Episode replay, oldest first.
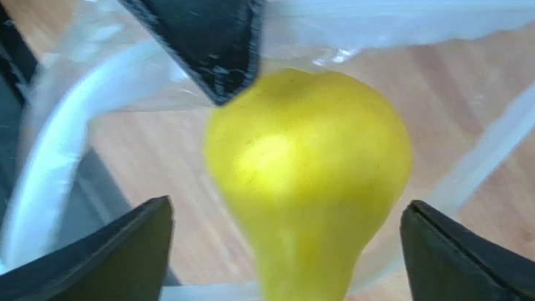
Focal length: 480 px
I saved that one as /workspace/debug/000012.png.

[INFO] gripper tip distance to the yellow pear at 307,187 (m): 0.010
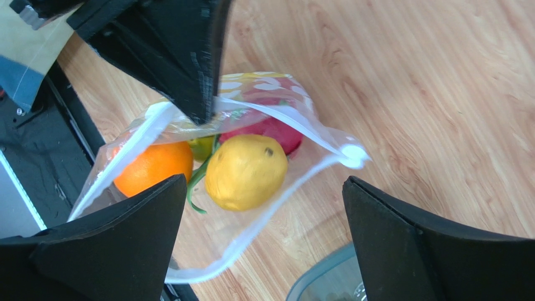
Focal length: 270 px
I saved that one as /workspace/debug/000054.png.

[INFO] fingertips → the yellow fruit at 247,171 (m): 0.067
